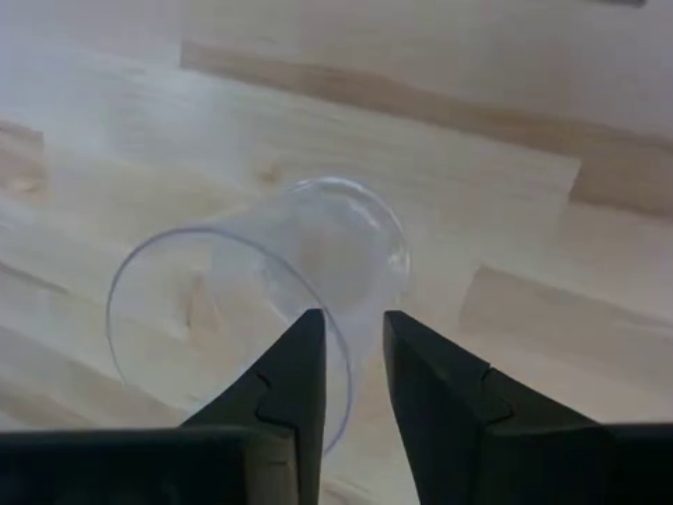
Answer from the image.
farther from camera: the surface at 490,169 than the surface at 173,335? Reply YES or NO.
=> NO
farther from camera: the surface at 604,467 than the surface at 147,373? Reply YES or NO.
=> NO
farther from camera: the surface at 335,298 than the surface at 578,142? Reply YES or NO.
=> YES
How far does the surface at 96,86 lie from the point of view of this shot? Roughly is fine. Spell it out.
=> twenty centimetres
